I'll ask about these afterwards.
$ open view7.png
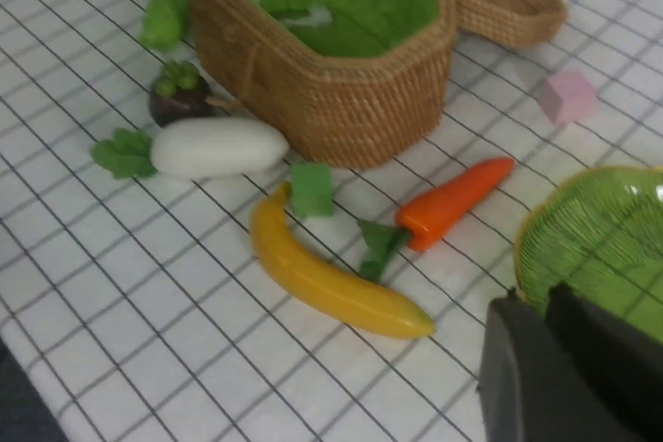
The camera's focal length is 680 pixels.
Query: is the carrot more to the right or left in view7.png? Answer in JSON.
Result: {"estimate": "right"}
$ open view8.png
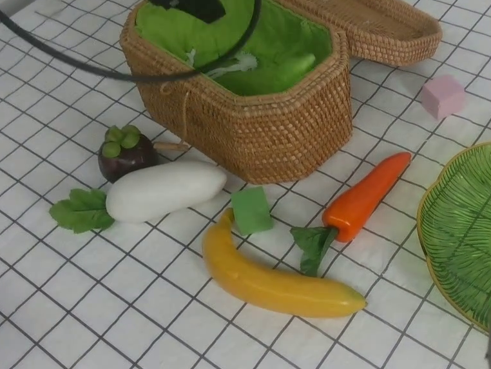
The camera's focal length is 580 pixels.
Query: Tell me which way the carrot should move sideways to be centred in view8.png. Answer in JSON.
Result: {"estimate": "left"}
